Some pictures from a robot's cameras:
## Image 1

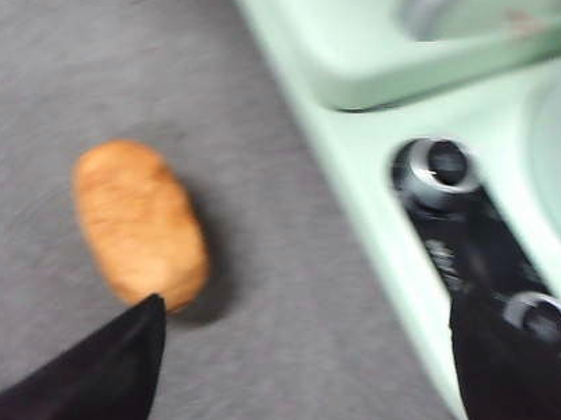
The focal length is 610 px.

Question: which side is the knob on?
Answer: Right

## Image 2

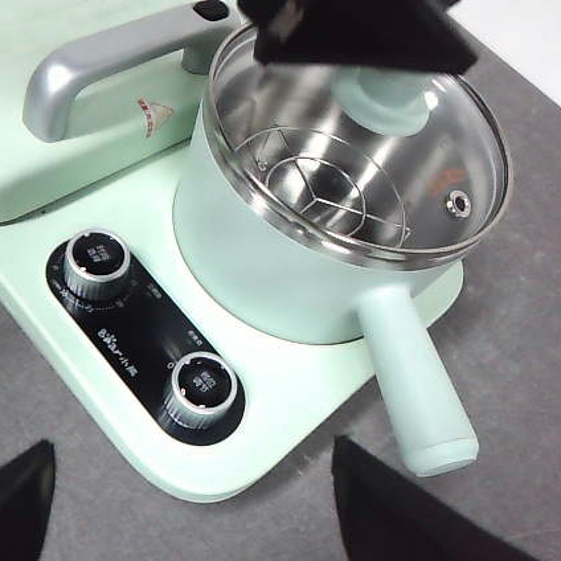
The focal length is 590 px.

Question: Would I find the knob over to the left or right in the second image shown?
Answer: Left

